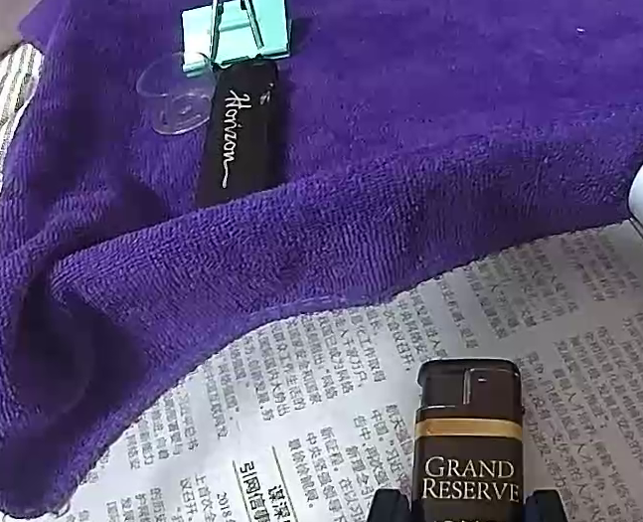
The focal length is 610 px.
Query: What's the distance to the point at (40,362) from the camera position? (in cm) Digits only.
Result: 12
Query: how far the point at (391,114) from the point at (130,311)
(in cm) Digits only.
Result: 11
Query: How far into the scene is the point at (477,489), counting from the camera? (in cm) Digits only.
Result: 11
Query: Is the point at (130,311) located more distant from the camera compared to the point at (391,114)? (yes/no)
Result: No.
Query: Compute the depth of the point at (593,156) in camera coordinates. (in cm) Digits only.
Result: 14
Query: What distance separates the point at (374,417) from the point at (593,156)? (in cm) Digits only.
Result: 8
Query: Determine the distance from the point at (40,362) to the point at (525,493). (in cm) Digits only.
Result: 11
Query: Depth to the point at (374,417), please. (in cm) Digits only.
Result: 14
